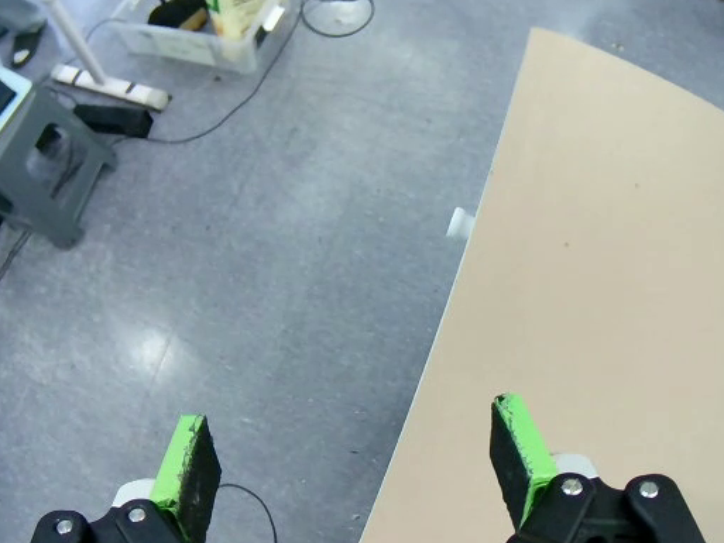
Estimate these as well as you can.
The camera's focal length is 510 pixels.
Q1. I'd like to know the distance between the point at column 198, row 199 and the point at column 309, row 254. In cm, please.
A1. 37.8 cm

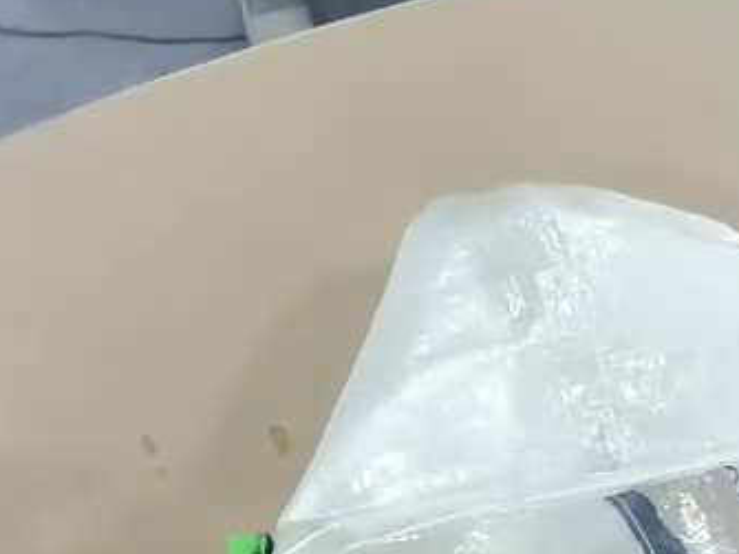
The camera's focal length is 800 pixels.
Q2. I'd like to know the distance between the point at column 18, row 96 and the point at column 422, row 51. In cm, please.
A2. 112.7 cm

